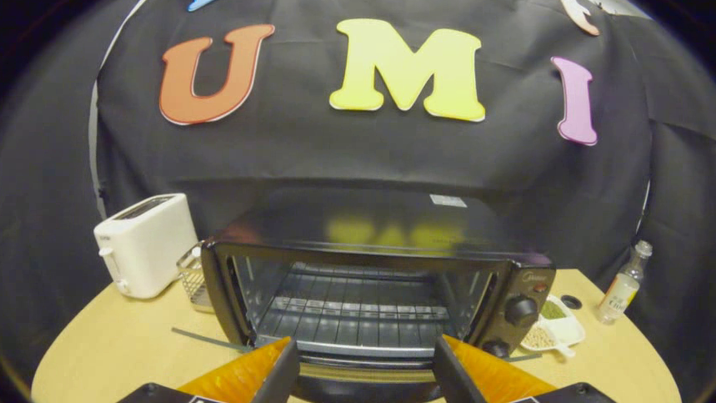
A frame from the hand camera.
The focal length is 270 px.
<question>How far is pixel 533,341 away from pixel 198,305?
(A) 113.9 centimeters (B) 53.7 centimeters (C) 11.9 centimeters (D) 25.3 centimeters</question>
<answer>(B) 53.7 centimeters</answer>
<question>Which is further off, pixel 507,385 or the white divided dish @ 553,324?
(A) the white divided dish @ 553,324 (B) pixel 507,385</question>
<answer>(A) the white divided dish @ 553,324</answer>
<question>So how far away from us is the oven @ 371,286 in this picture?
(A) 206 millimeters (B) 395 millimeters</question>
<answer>(B) 395 millimeters</answer>
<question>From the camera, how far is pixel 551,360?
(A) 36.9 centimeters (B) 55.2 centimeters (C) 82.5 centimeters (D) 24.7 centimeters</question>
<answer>(D) 24.7 centimeters</answer>
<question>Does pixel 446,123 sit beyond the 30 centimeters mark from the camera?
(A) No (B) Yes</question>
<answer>(B) Yes</answer>
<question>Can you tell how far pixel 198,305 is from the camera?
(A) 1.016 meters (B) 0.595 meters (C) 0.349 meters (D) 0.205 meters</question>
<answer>(C) 0.349 meters</answer>
